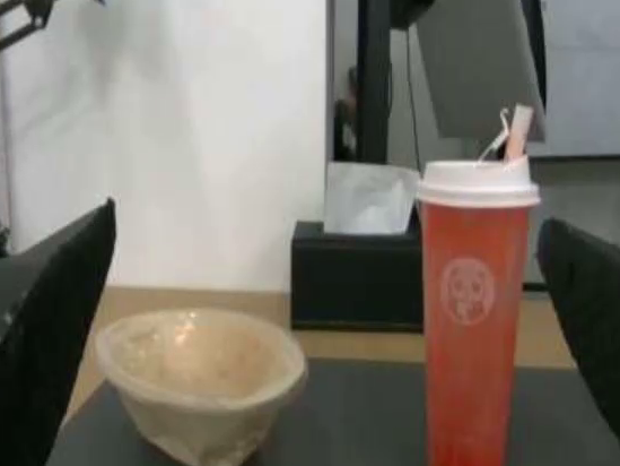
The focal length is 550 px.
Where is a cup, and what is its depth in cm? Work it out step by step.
Pixel: (474, 328)
Endpoints: (422, 304), (519, 300)
Size in the image = sqrt((519 - 422)**2 + (304 - 300)**2) = 97 px
Physical size ~ 7.0 cm
Depth = focal length * physical size / size in the image = 550 * 7.0 / 97 = 39.7 cm
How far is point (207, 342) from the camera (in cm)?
54.4
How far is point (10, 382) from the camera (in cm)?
9.4
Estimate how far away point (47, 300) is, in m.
0.106
